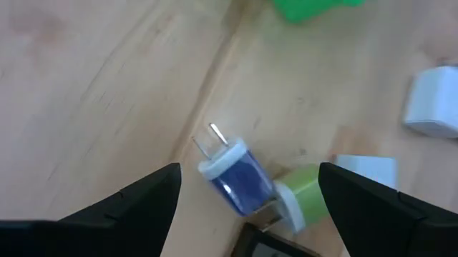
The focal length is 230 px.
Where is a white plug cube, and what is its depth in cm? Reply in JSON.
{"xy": [431, 111], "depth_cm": 16.5}
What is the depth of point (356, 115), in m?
0.174
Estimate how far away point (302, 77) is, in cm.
16.3
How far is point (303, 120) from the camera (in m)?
0.162
